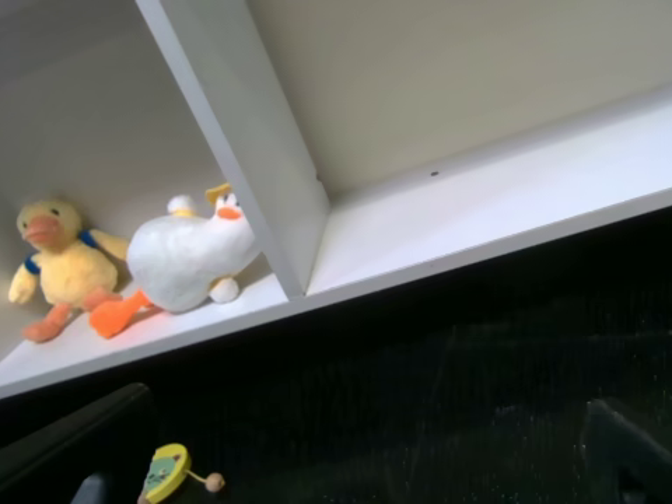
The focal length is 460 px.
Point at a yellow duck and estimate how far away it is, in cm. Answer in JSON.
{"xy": [74, 272], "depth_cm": 42.4}
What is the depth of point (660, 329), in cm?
30.0
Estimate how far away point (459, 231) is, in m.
0.32
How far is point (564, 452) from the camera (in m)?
0.25
